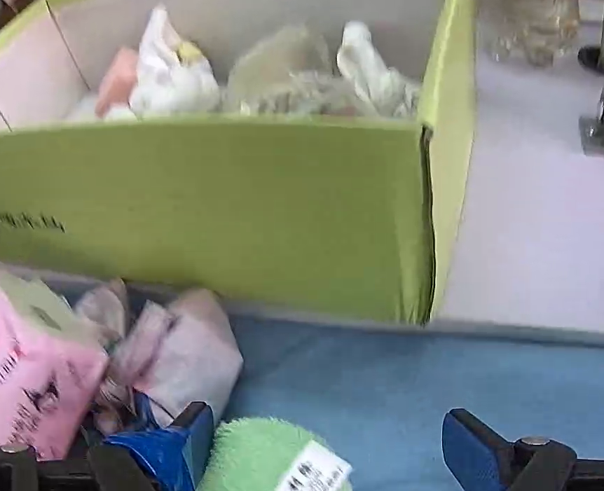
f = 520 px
Give me the range from the camera to the spot at [469, 99]. No need to be exact. Don't use digits.
Two hundred ten millimetres

Where in the image can you see the green box?
[204, 202]

Where in the image can you see a pale bundled cloth?
[183, 349]

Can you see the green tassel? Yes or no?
No

What's the distance to the pink tissue pack from the camera position? No need to be exact. Don't use digits.
One hundred fifty-four millimetres

What's farther from the viewpoint: the spot at [286, 366] or the spot at [268, 216]?
The spot at [286, 366]

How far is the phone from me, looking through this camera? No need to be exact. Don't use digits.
Not in view

